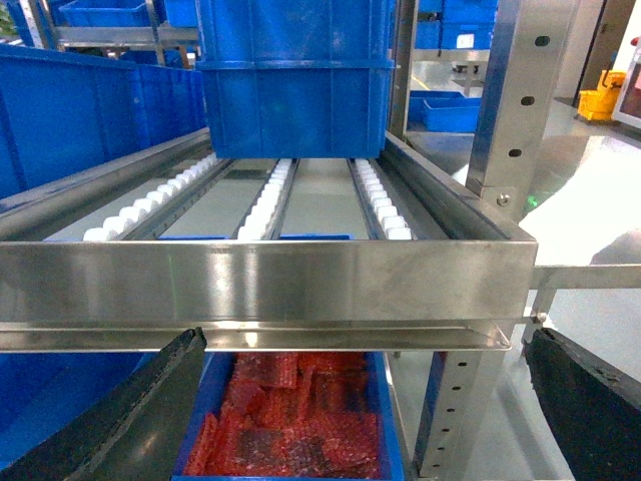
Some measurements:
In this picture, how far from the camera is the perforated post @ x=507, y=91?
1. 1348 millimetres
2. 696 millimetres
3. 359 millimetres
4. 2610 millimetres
3. 359 millimetres
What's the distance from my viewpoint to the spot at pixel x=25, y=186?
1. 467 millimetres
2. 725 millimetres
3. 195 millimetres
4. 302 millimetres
1. 467 millimetres
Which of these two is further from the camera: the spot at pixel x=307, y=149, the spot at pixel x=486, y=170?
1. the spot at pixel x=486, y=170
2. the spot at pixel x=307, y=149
2. the spot at pixel x=307, y=149
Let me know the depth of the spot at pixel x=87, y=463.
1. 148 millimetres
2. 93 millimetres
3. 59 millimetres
3. 59 millimetres
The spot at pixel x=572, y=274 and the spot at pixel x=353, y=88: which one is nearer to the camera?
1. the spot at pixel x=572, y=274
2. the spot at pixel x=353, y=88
1. the spot at pixel x=572, y=274
